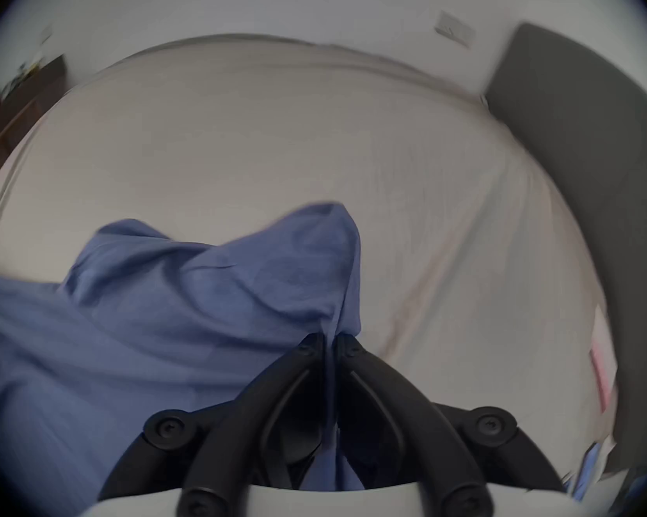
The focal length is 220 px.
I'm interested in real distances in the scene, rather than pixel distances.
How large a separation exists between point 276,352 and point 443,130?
1.523 feet

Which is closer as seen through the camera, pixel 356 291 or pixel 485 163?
pixel 356 291

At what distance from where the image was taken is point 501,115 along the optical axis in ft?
1.944

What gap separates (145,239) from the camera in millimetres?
139

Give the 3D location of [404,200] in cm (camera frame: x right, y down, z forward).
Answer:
(8.6, -6.1, 22.1)

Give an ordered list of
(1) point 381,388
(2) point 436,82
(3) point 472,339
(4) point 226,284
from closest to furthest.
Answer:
(1) point 381,388 → (4) point 226,284 → (3) point 472,339 → (2) point 436,82

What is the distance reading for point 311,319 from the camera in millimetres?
139

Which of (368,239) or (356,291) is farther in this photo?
(368,239)

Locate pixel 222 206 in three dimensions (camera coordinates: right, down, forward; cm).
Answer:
(-8.7, -4.4, 17.5)

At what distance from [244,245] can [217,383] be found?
0.314ft

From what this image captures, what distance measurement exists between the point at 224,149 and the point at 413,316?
9.72 inches

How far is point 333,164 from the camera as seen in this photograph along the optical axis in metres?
0.224

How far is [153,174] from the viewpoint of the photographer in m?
0.176

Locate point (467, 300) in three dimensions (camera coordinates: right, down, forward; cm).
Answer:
(13.6, 4.2, 18.1)

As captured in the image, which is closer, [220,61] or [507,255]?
[507,255]

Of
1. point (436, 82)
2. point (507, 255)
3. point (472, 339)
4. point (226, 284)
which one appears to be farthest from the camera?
point (436, 82)

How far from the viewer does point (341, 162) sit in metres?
0.229

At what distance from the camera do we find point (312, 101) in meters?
0.292

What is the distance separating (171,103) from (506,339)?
0.550 m

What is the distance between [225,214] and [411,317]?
173mm

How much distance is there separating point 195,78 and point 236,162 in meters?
0.322

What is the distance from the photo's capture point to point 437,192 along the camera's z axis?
24.2 centimetres

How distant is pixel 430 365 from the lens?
0.148m
